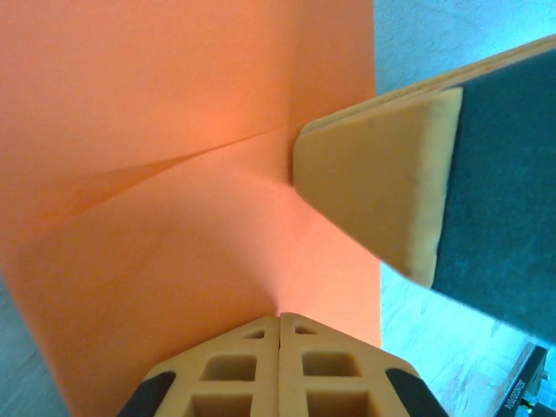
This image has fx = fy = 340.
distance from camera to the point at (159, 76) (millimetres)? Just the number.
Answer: 60
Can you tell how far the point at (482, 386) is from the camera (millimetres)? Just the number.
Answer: 269
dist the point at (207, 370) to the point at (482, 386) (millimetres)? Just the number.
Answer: 292
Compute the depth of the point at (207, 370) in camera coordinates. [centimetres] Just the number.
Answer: 6.8
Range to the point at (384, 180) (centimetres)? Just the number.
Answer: 6.2
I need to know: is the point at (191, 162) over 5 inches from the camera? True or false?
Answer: false
